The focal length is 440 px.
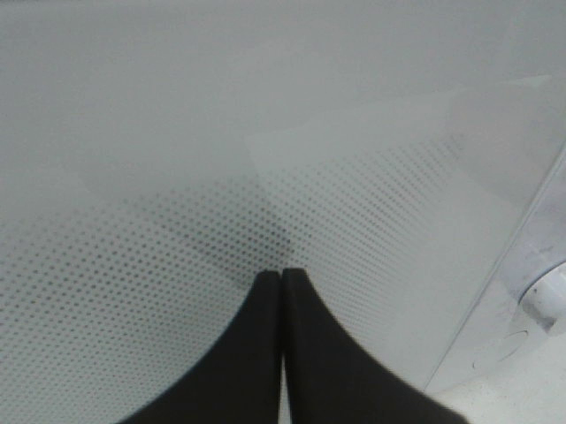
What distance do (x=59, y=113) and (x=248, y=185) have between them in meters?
0.051

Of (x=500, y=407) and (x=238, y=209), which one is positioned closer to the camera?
(x=238, y=209)

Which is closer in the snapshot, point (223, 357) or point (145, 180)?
point (223, 357)

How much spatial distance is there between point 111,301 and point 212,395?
68 millimetres

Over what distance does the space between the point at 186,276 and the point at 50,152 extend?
0.052 m

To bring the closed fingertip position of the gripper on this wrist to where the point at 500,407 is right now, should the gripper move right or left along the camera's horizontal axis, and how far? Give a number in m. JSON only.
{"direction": "right", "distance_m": 0.136}

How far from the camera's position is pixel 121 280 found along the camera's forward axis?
121mm

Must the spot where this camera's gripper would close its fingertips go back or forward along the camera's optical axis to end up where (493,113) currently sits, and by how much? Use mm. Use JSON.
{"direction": "forward", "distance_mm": 32}

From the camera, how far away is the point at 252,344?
81mm

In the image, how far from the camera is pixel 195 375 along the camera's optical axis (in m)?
0.071

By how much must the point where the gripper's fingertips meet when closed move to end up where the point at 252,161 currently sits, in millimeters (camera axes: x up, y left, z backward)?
(41, 8, -1)

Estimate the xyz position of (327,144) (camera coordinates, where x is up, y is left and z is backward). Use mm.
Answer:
(14, -14, -130)

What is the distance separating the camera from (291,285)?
0.104 m

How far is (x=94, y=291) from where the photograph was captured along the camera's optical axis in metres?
0.119

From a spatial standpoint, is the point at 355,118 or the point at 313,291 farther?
the point at 355,118

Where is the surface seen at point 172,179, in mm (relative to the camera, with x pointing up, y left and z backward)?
(3, 28, -114)

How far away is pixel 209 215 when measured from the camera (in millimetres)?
124

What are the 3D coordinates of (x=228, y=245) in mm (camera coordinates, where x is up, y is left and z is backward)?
(-16, 16, -132)

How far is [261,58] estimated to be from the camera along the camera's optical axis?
10.8cm

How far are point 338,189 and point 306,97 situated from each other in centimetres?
3.5

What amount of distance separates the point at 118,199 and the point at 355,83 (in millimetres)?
71

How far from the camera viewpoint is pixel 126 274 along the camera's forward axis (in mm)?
121

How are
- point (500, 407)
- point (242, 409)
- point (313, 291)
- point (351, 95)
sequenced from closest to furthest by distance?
point (242, 409) < point (313, 291) < point (351, 95) < point (500, 407)

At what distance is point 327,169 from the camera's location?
0.441ft

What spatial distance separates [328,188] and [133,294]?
0.217 ft

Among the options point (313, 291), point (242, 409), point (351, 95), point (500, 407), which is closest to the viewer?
point (242, 409)

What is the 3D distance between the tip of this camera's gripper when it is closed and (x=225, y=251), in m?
0.025
